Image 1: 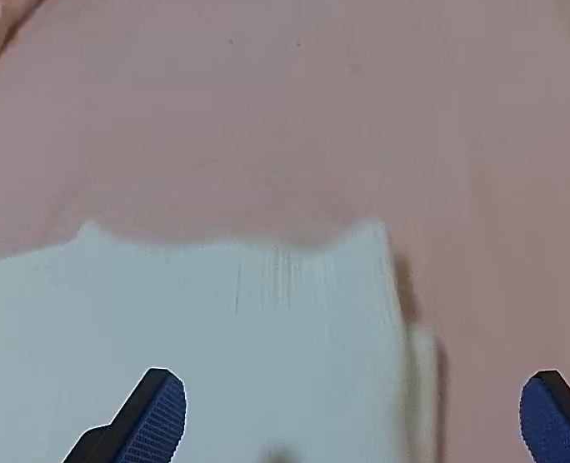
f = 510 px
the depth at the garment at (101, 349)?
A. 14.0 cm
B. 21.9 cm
B
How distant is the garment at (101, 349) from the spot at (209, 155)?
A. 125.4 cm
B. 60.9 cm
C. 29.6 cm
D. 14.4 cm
D
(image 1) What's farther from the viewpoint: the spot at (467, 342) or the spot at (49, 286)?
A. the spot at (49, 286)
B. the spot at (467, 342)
A
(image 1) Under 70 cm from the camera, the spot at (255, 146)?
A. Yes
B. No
A
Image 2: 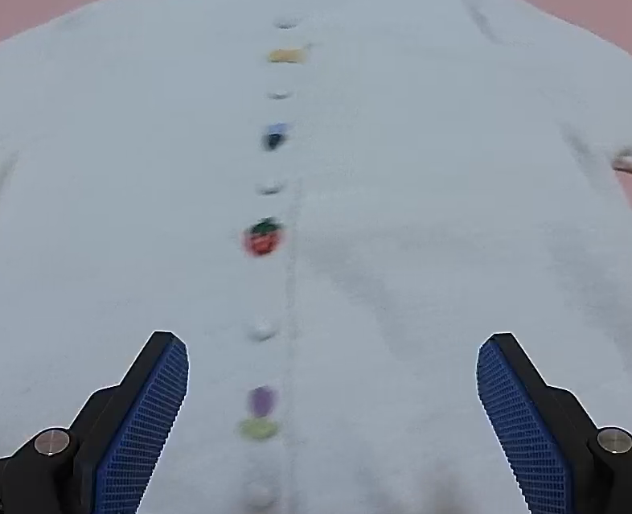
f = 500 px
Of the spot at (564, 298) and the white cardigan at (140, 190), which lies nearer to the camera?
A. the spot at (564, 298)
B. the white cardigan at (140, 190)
A
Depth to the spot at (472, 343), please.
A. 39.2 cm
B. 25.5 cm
B
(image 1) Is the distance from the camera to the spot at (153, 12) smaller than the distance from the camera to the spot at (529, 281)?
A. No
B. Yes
A
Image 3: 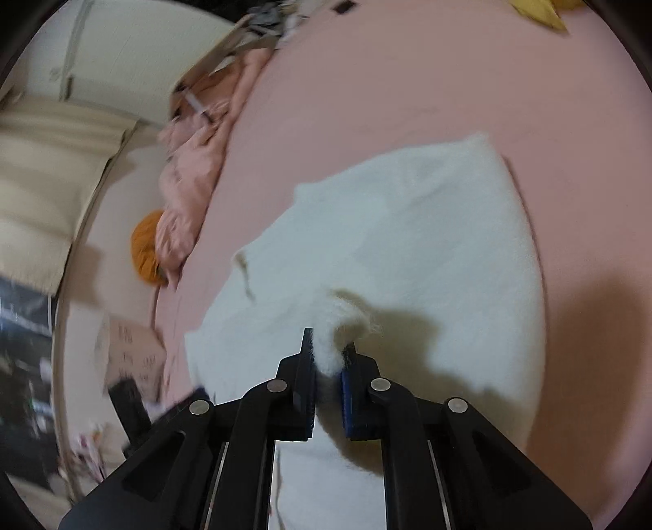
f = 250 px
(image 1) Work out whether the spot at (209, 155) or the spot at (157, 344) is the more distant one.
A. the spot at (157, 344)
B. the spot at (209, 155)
B
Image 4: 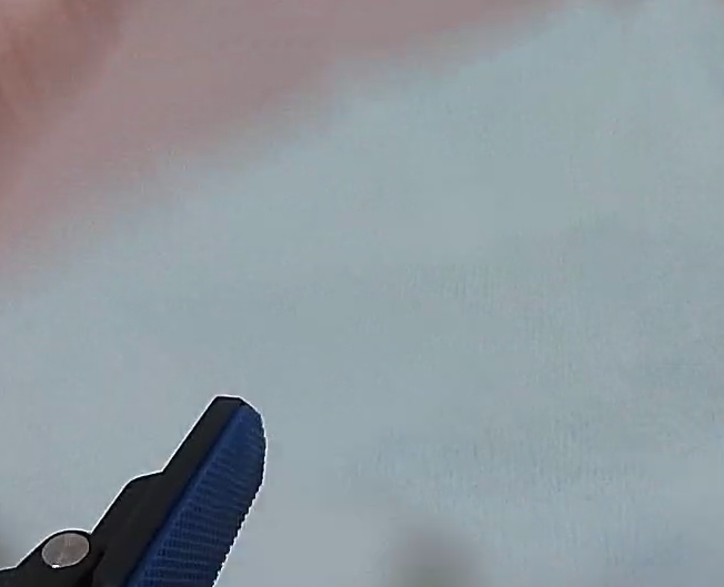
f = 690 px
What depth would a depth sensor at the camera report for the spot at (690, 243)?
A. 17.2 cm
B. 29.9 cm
A
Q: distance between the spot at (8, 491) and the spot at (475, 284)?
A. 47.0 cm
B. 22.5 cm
B
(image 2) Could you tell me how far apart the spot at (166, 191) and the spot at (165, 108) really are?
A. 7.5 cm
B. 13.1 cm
A
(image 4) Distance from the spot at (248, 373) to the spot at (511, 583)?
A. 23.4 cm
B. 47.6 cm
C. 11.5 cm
C
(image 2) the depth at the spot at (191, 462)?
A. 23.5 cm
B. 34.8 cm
A
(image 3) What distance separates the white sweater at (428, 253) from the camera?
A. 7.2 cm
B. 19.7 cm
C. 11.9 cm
C
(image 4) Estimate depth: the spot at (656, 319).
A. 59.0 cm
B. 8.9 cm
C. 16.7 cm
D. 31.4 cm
C
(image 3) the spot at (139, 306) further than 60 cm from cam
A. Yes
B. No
A
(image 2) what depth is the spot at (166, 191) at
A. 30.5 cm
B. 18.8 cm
A
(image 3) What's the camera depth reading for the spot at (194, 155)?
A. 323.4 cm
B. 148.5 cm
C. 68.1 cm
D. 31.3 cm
C
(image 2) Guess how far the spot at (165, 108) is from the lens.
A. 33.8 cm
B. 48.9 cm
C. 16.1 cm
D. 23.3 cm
A
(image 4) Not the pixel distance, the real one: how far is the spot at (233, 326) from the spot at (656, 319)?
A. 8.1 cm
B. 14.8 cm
B
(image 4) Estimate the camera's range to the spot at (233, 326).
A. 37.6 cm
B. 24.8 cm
B
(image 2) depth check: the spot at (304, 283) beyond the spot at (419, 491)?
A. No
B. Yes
B
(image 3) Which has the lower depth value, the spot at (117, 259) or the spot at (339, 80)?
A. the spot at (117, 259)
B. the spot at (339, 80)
B
